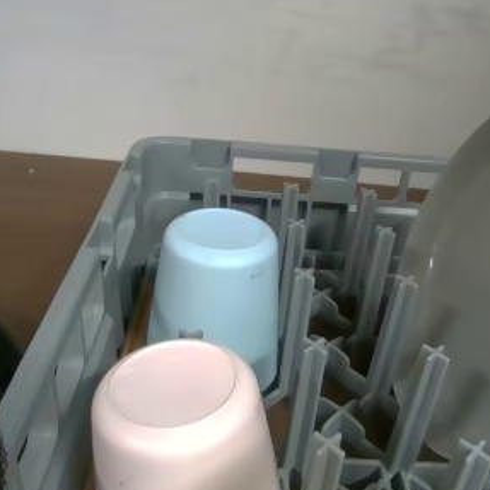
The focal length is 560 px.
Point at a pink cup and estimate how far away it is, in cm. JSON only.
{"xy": [185, 439], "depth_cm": 17.0}
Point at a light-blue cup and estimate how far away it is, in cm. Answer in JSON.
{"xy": [219, 297], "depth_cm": 26.0}
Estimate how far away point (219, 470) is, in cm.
17.6
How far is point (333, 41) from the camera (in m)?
0.541
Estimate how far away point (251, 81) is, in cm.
56.4
